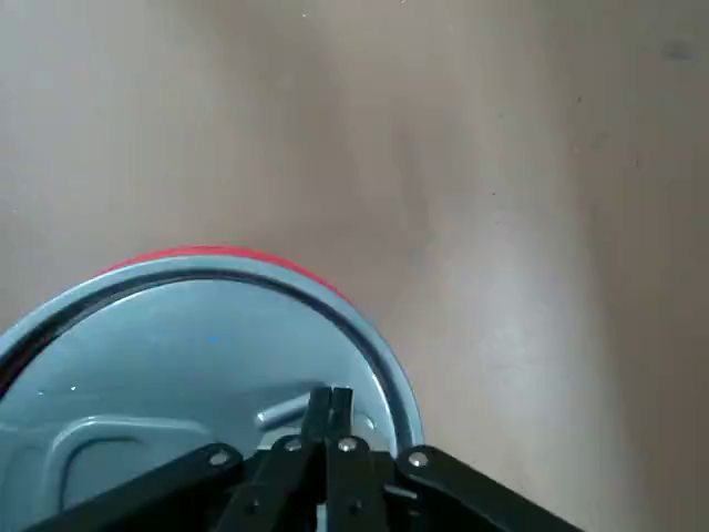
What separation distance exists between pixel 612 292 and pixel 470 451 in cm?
22.6

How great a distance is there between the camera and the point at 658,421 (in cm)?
45.9

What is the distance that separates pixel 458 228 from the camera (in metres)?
0.409

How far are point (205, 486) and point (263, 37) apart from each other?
0.375 meters

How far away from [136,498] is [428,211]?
34.9 cm

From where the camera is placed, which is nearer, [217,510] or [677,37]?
[217,510]

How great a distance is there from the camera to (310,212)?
1.224 ft

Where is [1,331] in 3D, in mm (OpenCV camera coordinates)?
(-258, 43, 309)

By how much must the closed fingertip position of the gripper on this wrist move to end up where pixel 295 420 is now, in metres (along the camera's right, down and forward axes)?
(-0.015, 0.006, 0.008)

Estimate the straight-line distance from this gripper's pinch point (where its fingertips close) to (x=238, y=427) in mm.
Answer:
39

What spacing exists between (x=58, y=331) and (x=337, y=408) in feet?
0.336

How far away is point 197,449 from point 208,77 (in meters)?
0.336

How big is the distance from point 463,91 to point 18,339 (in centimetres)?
40.4

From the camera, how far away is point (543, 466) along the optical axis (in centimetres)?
42.0

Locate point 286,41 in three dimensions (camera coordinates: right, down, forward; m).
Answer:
(-0.062, -0.203, 0.375)

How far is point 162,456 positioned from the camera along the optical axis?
160 millimetres

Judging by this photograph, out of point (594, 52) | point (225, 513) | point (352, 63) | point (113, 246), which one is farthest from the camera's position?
point (594, 52)

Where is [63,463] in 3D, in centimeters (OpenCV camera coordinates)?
(-10.5, 6.9, 15.3)

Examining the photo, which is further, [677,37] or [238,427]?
[677,37]

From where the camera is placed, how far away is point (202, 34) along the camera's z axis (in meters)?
0.357

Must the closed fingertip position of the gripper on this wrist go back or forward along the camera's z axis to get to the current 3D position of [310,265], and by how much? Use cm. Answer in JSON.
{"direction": "forward", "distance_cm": 21.4}

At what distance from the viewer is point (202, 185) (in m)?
0.351

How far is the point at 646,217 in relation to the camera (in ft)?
1.541

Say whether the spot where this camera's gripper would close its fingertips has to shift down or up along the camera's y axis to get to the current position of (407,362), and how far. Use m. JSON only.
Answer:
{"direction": "down", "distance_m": 0.031}

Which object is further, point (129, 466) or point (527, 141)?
point (527, 141)

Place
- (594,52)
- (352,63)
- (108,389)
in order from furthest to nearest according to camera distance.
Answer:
(594,52), (352,63), (108,389)

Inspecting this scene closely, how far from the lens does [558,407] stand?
0.428 m
